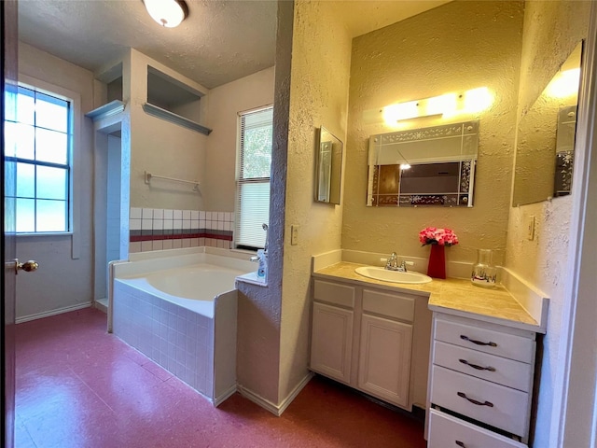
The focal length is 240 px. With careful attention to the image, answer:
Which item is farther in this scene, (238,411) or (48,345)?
(48,345)

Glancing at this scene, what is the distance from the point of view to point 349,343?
5.13 ft

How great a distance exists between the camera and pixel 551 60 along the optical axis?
3.52 ft

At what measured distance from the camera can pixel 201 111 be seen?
10.0ft

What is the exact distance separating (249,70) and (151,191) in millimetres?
1730

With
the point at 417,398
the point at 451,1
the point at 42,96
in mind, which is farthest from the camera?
the point at 42,96

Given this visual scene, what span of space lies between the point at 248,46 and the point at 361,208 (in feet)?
6.23

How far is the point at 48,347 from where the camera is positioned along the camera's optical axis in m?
2.00

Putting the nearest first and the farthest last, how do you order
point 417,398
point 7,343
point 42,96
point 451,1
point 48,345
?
point 7,343
point 417,398
point 451,1
point 48,345
point 42,96

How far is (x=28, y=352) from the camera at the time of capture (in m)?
1.92

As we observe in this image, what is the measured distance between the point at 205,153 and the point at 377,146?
86.9 inches

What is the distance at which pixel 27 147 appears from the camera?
93.7 inches

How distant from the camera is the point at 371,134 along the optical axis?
1.98 metres

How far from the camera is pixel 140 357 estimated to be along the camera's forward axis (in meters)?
1.96

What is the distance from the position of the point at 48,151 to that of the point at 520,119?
419 centimetres

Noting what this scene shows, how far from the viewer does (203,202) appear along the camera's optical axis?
312 centimetres

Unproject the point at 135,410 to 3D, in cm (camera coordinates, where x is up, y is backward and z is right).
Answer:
(-113, -143, -99)

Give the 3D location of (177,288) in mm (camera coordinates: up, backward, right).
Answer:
(-704, -2555, -1311)

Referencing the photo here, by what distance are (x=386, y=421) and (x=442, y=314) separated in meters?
0.83

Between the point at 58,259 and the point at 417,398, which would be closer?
the point at 417,398

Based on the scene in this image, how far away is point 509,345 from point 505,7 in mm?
2060

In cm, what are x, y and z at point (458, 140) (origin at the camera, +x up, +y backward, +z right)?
(59, -168, 114)
